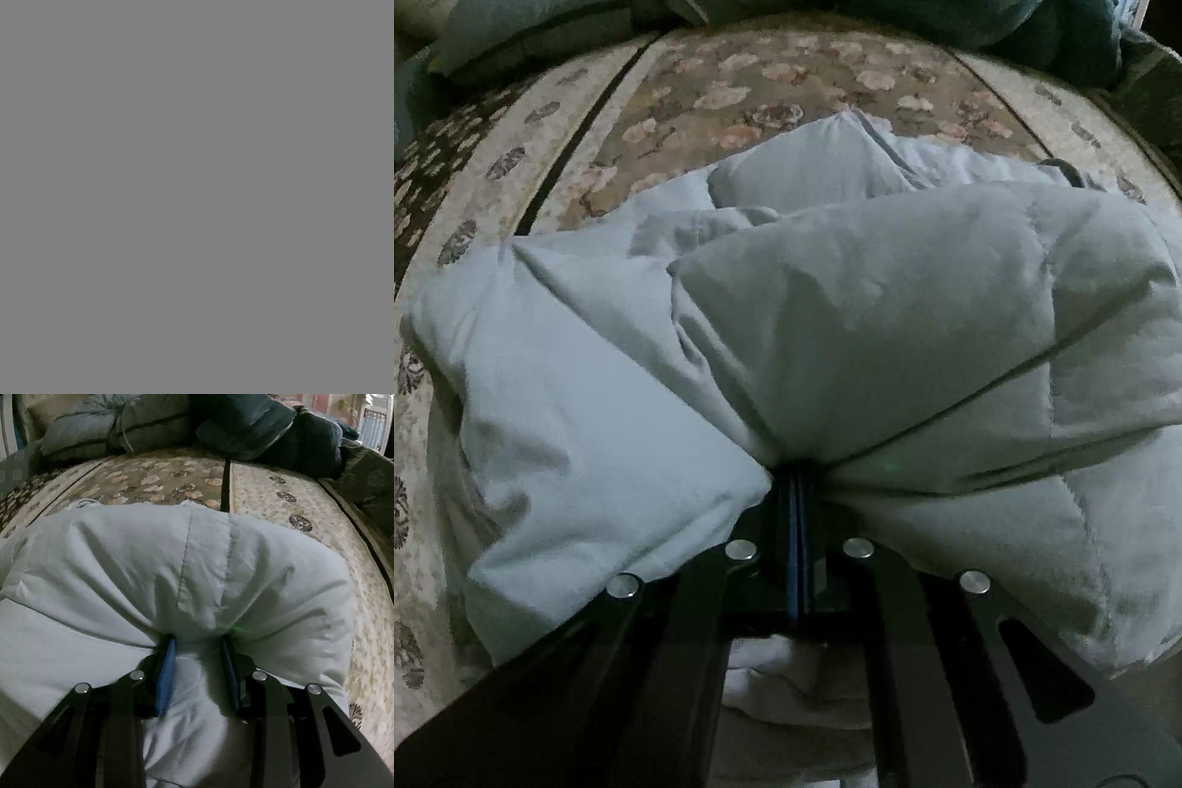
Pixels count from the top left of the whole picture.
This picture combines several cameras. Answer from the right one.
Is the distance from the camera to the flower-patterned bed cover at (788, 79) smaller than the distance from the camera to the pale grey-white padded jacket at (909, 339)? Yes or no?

no

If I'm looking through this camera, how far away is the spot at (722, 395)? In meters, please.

about 0.101 m

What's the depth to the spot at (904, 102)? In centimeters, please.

about 24.4 cm

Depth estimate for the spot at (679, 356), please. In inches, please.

about 3.8 in

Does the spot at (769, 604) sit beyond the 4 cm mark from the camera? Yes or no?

yes

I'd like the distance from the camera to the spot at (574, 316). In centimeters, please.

about 9.2 cm

